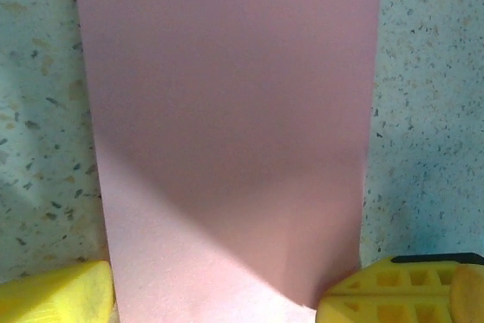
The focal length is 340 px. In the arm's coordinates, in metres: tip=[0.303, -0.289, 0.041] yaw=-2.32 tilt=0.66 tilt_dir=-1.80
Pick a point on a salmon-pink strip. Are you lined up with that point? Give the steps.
Salmon-pink strip: at (232, 124)
Going straight down, the gripper lands at: (233, 244)
Gap right in the picture: about 0.000 m
Gap up in the picture: about 0.042 m
Picture right, in the arm's axes = (cos(yaw), sin(yaw)) = (cos(-2.32), sin(-2.32)) = (-0.681, -0.732)
Picture up, in the arm's axes = (-sin(yaw), cos(yaw)) = (0.732, -0.681)
Move = gap right * picture right + gap up * picture up = 0.000 * (-0.681, -0.732) + 0.042 * (0.732, -0.681) = (0.031, -0.029) m
New position = tip + move = (0.303, -0.289) + (0.031, -0.029) = (0.334, -0.318) m
Length of the move = sqrt(0.031^2 + (-0.029)^2) = 0.042 m
Lined up (within 0.02 m)? 0.042 >= 0.02, so no
